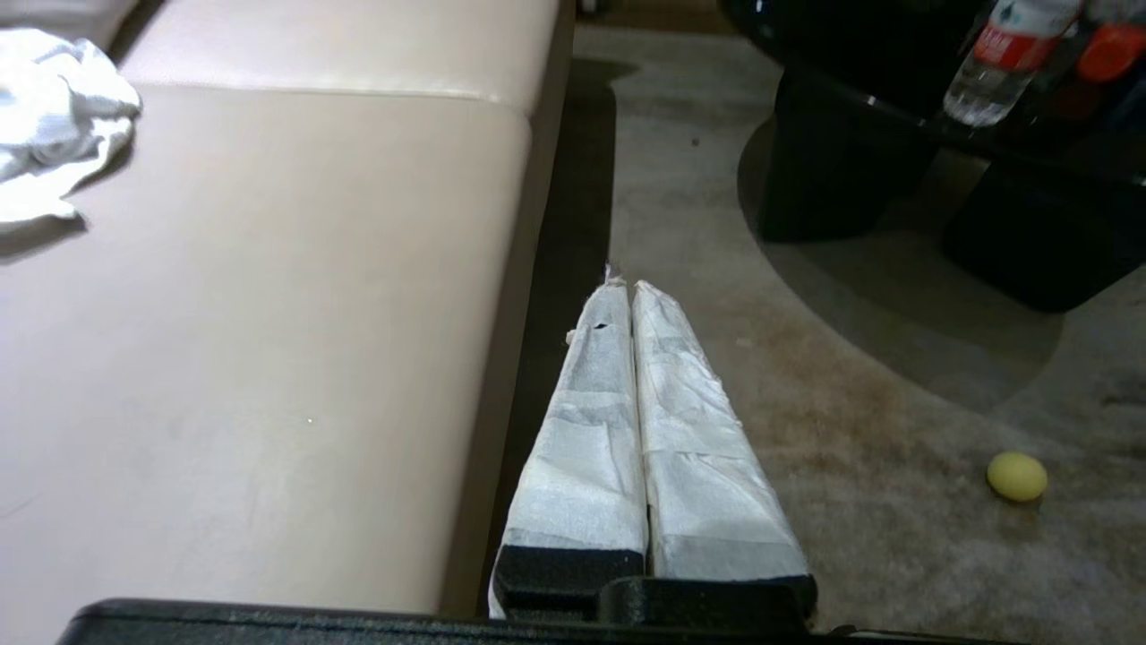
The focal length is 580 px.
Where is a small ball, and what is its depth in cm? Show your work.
Location: (1016, 473)
Endpoints: (1006, 498), (1027, 456)
Size in the image = sqrt((1027 - 1006)^2 + (498 - 456)^2) = 47 px
Physical size ≈ 6.5 cm
Depth = focal length * physical size / size in the image = 580 * 6.5 / 47 = 80.2 cm
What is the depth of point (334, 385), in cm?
38.3
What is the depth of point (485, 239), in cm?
49.2
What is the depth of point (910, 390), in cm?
94.2
